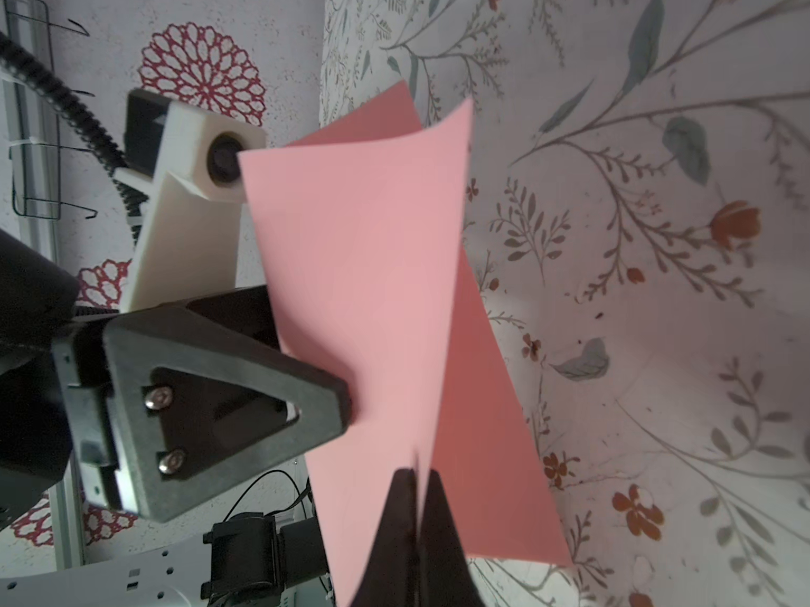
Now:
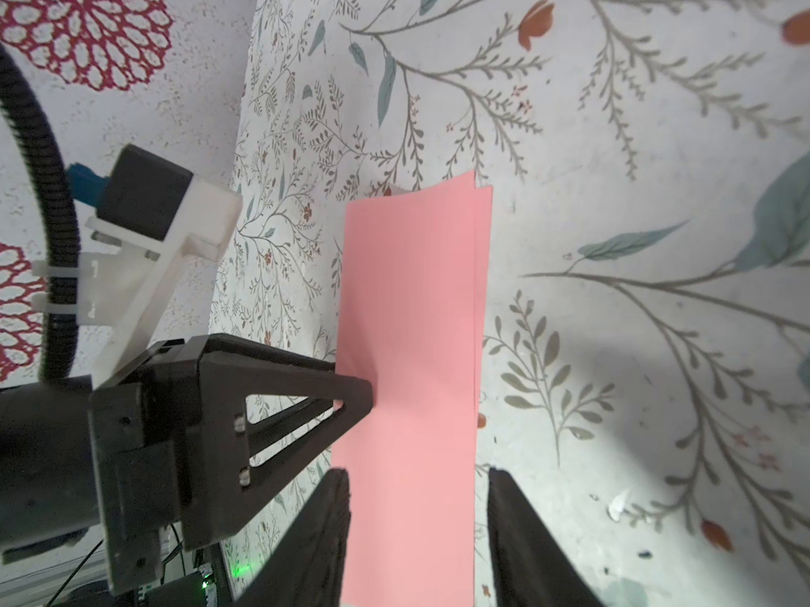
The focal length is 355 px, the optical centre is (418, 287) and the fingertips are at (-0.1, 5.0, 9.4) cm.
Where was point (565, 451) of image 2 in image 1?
[547, 273]
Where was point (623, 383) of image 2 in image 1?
[573, 205]
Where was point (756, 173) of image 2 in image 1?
[626, 27]
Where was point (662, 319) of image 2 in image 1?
[589, 149]
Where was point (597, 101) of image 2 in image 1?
[538, 25]
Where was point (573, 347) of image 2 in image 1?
[543, 198]
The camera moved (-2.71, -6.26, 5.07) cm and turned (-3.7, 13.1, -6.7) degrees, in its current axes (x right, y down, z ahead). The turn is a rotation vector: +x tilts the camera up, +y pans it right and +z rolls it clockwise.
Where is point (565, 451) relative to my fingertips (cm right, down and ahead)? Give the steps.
In image 1: (547, 273)
Lens distortion: small
With the camera's turn undone = (547, 273) rotated by (3.7, -13.1, 6.7) degrees = (463, 261)
Shift in y = 261 - 451 = -190 px
Pixels from centre = 261 - 287 = -26 px
Depth = (focal length · move down - pixels from centre · move ahead) / shift = (355 · (-6.26) - (-26) · 5.07) / (-190) = (-2222.3 - (-131.82)) / (-190) = -2090.48 / (-190) = 11.0 cm
Right of the camera ≈ 4.6 cm
Down from the camera ≈ 4.8 cm
Offset = (right, down, depth) - fingertips = (4.6, 4.8, 11.0) - (-0.1, 5.0, 9.4) = (4.7, -0.2, 1.6) cm
Between the fingers? maybe
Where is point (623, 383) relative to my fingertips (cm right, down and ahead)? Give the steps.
In image 1: (573, 205)
Lens distortion: small
With the camera's turn undone = (573, 205) rotated by (3.7, -13.1, 6.7) degrees = (494, 200)
Shift in y = 200 - 383 = -183 px
Pixels from centre = 200 - 287 = -87 px
Depth = (focal length · move down - pixels from centre · move ahead) / shift = (355 · (-6.26) - (-87) · 5.07) / (-183) = (-2222.3 - (-441.09)) / (-183) = -1781.21 / (-183) = 9.7 cm
Right of the camera = (x - centre x) · depth / focal length = (623 - 418) · 9.7 / 355 = 5.6 cm
Down from the camera = (y - centre y) · depth / focal length = (383 - 287) · 9.7 / 355 = 2.6 cm
Offset = (right, down, depth) - fingertips = (5.6, 2.6, 9.7) - (-0.1, 5.0, 9.4) = (5.7, -2.4, 0.3) cm
Between the fingers? no
